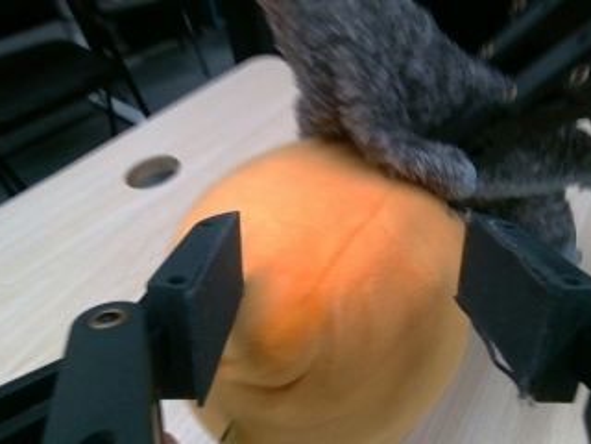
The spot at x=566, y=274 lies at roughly 6.8 cm from the camera.
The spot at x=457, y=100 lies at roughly 13.7 cm from the camera.
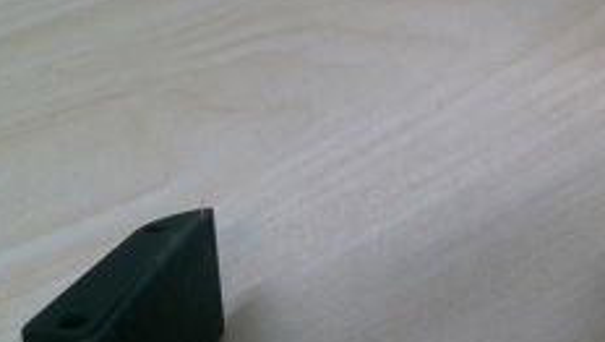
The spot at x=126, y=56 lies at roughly 14.8 cm from the camera.
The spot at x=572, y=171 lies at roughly 11.2 cm from the camera.
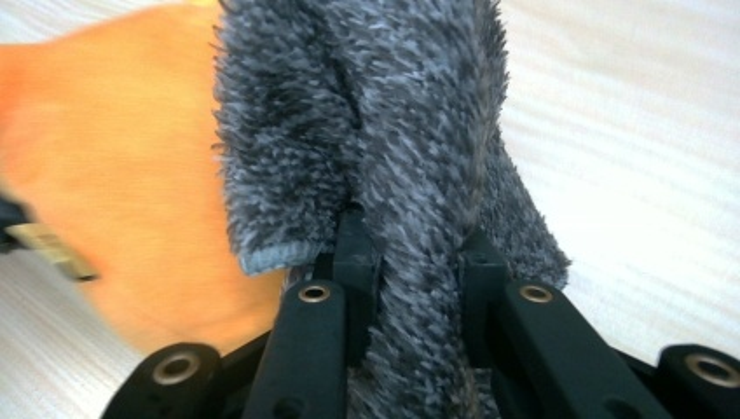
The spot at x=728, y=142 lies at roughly 18.5 cm from the camera.
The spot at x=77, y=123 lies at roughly 19.1 cm from the camera.
